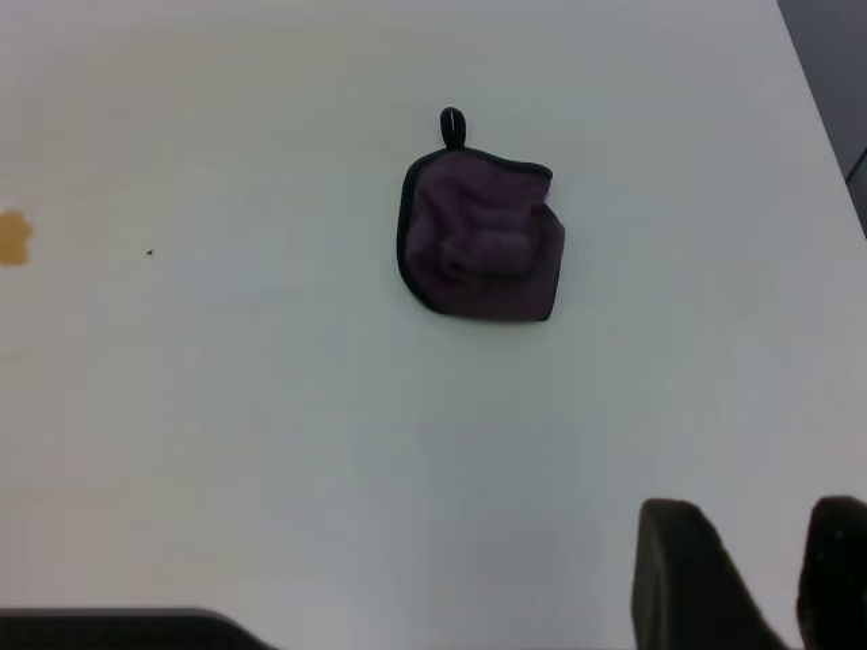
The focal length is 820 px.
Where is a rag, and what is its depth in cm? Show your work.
Location: (481, 243)
Opposite edges: (400, 205), (562, 226)
Size in pixels = sqrt((562 - 400)**2 + (226 - 205)**2) = 163 px
Physical size ~ 11.7 cm
Depth = focal length * physical size / size in pixels = 820 * 11.7 / 163 = 58.9 cm
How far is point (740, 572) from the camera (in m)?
0.475
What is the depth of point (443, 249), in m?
0.558
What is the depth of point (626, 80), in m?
0.685
